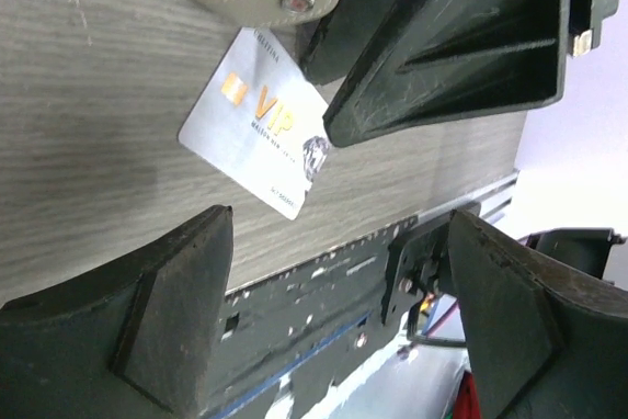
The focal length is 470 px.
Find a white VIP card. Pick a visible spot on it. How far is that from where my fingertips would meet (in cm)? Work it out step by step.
Where the fingertips would meet: pixel (339, 221), depth ≈ 14.9 cm
White VIP card: pixel (252, 128), depth ≈ 18.4 cm
Ahead = object depth - fingertip depth = 18.4 - 14.9 = 3.5 cm
Right of the fingertips ≈ -3.4 cm
Down from the fingertips ≈ -3.2 cm
Total distance = √(ahead² + right² + down²) = √(3.5² + (-3.4)² + (-3.2)²) = 5.8 cm
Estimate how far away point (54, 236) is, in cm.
12.8
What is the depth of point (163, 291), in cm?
9.4
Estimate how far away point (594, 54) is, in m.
0.604
